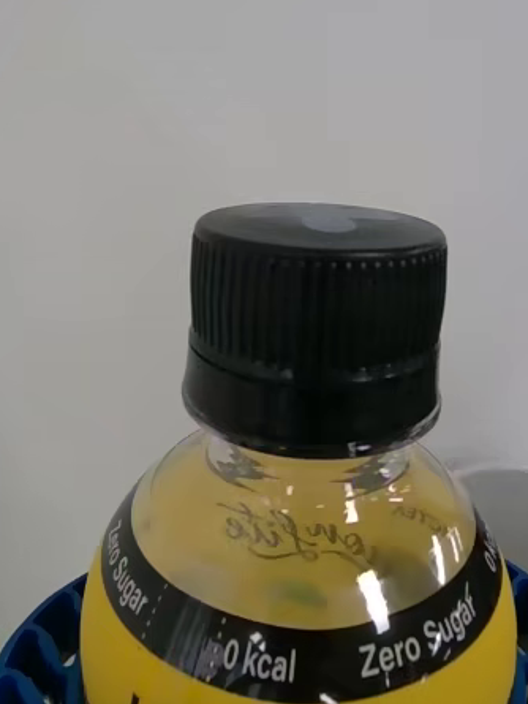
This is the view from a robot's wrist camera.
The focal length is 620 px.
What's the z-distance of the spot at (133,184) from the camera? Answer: 8.8 inches
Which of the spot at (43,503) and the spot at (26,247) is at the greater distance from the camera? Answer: the spot at (43,503)
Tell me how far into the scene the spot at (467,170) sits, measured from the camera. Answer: 12.2 inches
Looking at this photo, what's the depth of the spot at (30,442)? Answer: 9.6 inches
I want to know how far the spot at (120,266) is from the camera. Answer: 9.1 inches
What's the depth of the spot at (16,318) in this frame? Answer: 8.6 inches
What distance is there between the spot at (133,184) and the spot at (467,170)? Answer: 7.0 inches
